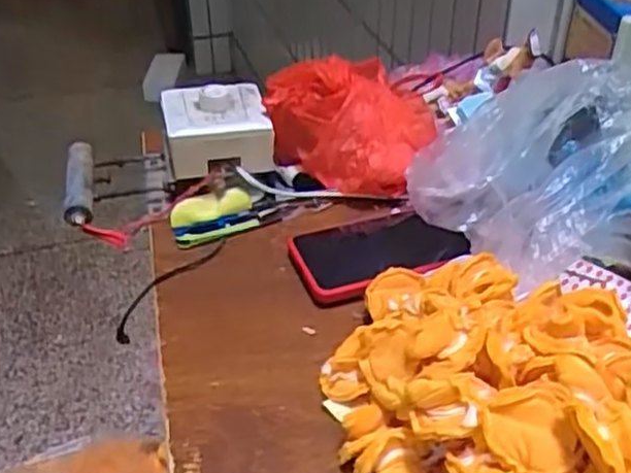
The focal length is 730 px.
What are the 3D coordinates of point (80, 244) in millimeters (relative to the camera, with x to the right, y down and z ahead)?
(-579, 20, 1838)

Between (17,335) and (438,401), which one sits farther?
(17,335)

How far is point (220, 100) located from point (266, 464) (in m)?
0.319

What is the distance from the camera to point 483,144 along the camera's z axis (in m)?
0.512

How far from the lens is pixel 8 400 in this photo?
4.672ft

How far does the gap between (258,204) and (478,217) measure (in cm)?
20.8

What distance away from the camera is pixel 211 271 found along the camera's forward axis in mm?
585

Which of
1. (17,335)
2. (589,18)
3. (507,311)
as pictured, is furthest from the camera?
(17,335)

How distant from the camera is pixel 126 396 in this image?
1.416 metres

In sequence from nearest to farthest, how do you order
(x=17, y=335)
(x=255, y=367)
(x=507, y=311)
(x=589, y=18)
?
(x=507, y=311) < (x=255, y=367) < (x=589, y=18) < (x=17, y=335)

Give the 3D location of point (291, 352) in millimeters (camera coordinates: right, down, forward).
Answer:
(-17, 82, 516)

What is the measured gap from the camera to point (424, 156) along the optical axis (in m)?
0.511

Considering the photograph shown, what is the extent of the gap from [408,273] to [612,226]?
0.152 m

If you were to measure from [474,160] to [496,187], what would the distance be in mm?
33

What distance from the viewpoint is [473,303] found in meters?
0.455

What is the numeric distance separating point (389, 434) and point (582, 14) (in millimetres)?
516

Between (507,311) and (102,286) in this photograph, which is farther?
(102,286)

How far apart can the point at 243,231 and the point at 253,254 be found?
3.2cm

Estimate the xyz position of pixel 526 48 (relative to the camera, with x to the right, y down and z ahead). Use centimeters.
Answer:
(20.9, -18.6, 71.2)

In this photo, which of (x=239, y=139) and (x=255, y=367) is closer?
(x=255, y=367)

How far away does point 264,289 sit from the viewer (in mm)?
566

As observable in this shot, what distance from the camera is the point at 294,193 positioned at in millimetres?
647

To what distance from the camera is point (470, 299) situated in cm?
46.0
